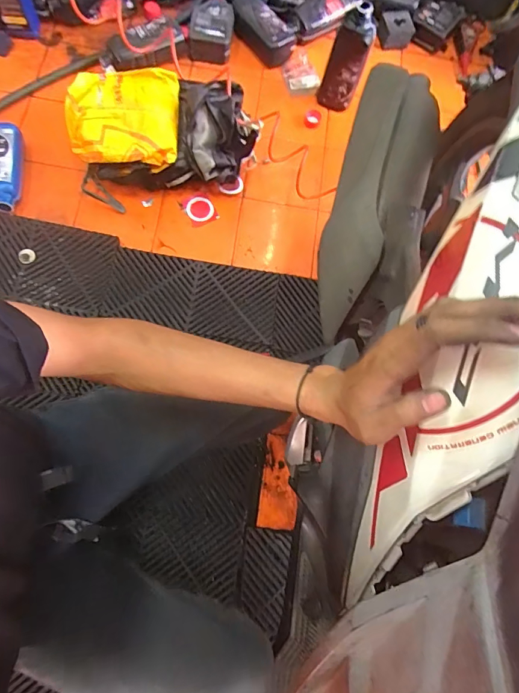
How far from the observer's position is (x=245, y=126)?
100.5cm

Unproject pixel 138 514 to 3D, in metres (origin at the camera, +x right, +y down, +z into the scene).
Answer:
(-0.250, 0.346, 0.750)

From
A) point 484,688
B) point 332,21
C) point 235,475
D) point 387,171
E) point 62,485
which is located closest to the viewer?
point 484,688

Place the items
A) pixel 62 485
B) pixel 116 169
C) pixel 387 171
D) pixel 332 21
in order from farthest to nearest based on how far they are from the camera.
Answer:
1. pixel 332 21
2. pixel 116 169
3. pixel 387 171
4. pixel 62 485

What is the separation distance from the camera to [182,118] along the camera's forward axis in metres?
0.953

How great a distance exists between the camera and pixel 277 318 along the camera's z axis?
3.103 feet

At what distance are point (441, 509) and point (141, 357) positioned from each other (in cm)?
28.8

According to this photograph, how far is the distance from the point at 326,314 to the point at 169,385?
13.27 inches

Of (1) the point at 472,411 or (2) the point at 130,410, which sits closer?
(1) the point at 472,411

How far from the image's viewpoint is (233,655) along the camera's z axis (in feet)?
1.258

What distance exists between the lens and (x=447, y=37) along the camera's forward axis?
47.84 inches

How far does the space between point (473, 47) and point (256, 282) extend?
37.54 inches

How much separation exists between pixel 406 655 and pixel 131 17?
1.515m

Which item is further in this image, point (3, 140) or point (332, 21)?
point (332, 21)

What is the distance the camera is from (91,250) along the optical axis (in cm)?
91.9

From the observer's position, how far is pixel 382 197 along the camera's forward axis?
60.3 centimetres

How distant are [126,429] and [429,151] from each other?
61.6 centimetres

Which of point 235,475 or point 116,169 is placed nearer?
point 235,475

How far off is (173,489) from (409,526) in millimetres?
565

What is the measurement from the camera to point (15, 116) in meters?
1.005

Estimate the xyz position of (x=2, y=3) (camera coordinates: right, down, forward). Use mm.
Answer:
(-656, -859, 1029)

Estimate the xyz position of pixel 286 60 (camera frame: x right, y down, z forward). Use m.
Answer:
(0.067, -0.765, 1.146)

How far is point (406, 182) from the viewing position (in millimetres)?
618
